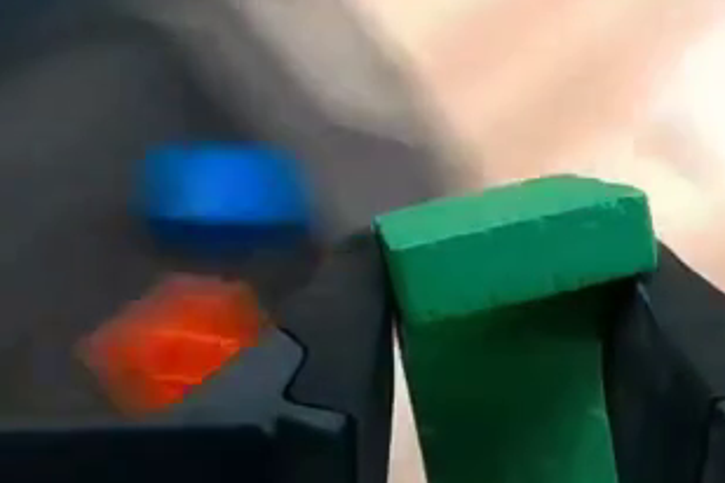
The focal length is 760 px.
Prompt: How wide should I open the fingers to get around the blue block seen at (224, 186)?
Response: 4.4 cm

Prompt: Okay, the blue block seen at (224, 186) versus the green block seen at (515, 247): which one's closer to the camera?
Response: the green block

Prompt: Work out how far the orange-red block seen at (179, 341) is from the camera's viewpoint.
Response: 19.1 cm

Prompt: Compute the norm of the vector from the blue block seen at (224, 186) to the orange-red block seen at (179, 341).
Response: 4.2 cm

